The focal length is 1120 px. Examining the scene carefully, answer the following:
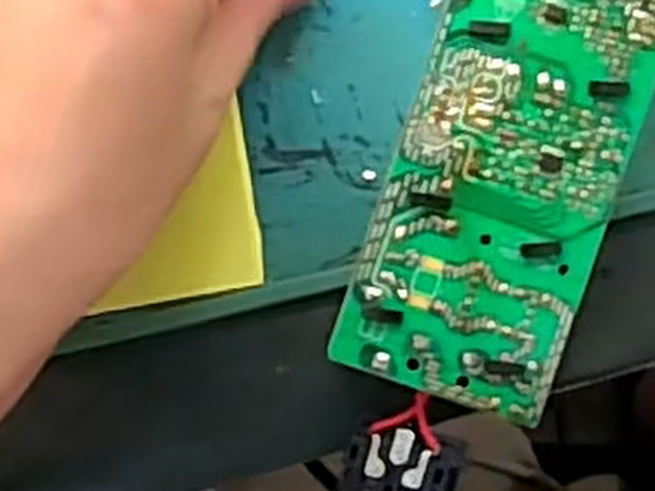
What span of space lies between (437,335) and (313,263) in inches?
1.77

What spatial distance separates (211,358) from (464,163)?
8.9 cm

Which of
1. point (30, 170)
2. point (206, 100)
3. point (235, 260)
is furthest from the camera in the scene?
point (235, 260)

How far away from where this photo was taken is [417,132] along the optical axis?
0.28 metres

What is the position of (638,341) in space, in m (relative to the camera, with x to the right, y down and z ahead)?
(0.086, 0.026, 0.305)

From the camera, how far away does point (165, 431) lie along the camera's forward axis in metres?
0.32

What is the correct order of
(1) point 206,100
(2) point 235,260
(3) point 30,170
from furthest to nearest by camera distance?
1. (2) point 235,260
2. (1) point 206,100
3. (3) point 30,170

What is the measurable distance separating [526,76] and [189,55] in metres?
0.09

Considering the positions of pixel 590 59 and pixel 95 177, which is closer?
pixel 95 177

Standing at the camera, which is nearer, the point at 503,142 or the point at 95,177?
the point at 95,177

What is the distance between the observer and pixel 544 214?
0.926ft

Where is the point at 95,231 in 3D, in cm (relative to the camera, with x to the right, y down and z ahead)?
(-5.0, -0.3, 24.4)

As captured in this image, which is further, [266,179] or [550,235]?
[266,179]

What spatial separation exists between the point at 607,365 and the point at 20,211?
16.2 cm

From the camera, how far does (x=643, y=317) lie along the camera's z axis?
1.002 ft

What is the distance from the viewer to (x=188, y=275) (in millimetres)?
308

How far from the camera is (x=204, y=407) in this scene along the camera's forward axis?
0.32m

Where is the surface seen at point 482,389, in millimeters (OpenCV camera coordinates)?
(39, 36, 282)

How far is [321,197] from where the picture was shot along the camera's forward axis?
12.20 inches

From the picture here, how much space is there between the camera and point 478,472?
615mm

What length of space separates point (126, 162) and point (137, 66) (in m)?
0.02

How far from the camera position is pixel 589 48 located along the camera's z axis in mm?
283

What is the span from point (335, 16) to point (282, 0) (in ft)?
0.08
